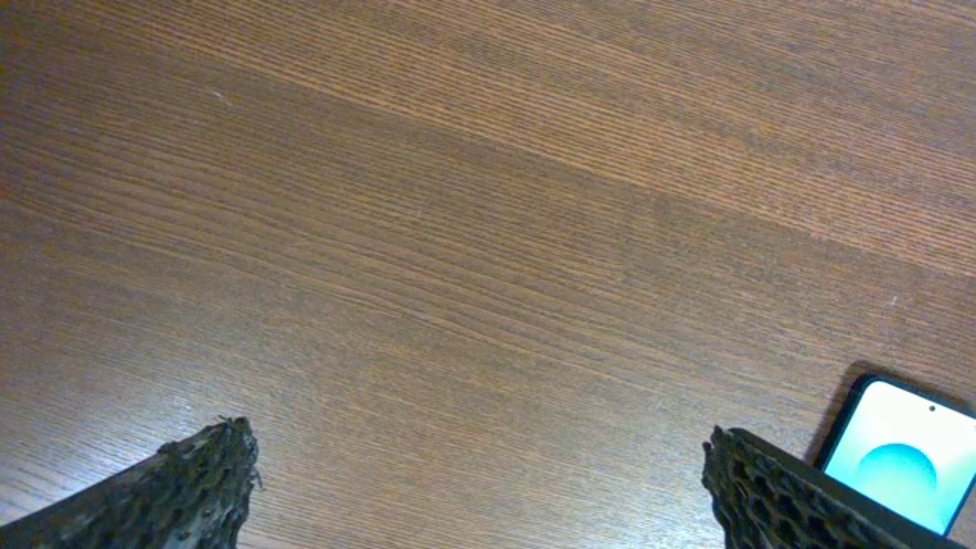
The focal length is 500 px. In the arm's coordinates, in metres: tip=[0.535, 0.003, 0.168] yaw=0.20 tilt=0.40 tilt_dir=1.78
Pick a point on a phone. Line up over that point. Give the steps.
Phone: pixel (900, 449)
Going straight down, the gripper lands at: (487, 319)
Gap right in the image ≈ 0.223 m
Gap up in the image ≈ -0.066 m
Image right, in the arm's axes = (cos(yaw), sin(yaw)) = (cos(0.20), sin(0.20)) = (0.980, 0.199)
Image up, in the arm's axes = (-sin(yaw), cos(yaw)) = (-0.199, 0.980)
Move = gap right × image right + gap up × image up = 0.223 × (0.980, 0.199) + (-0.066) × (-0.199, 0.980) = (0.232, -0.020) m
New position = tip + move = (0.535, 0.003) + (0.232, -0.020) = (0.767, -0.017) m
Distance to move = √(0.232² + (-0.020)²) = 0.233 m
Lined up already (within 0.02 m)? 0.233 ≥ 0.02, so no
